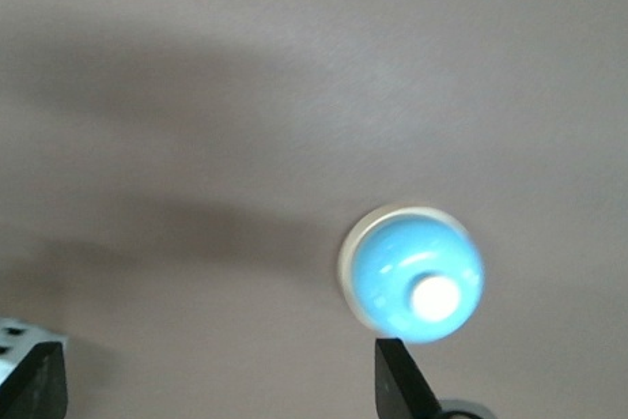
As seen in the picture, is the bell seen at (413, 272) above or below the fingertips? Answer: Above.
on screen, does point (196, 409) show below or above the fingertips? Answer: Below.
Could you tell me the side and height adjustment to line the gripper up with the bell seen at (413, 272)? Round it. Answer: Right: 3 inches and up: 0 inches.
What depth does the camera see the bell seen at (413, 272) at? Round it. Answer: 9 inches.
